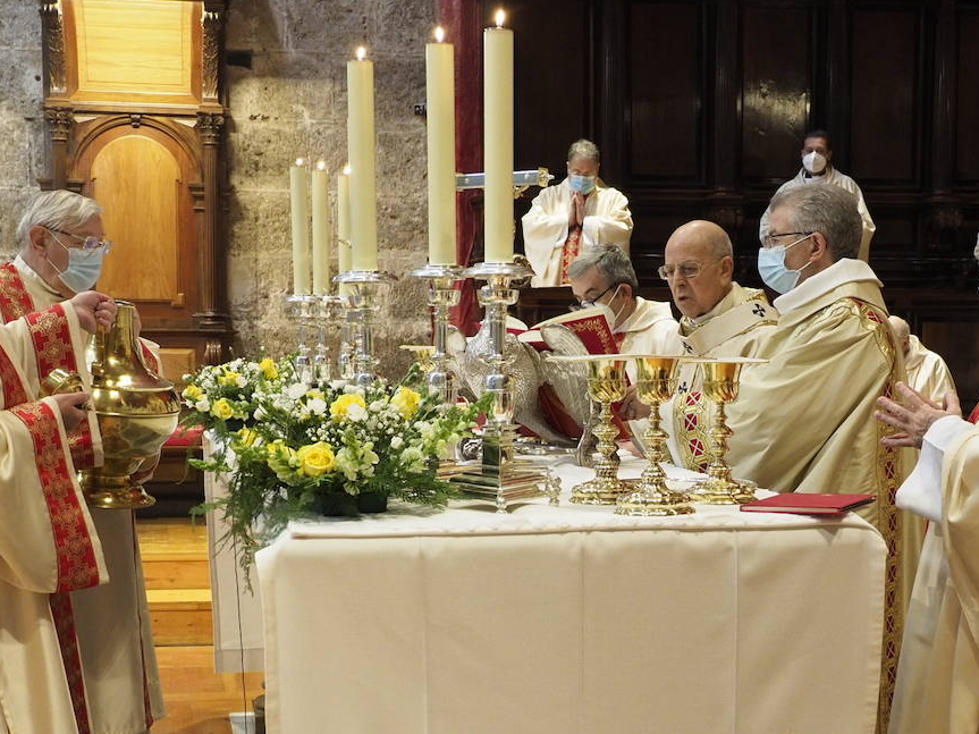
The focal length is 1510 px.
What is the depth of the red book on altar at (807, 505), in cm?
272.3
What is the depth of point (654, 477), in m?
2.74
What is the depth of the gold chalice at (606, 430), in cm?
281.2
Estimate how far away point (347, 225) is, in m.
4.51
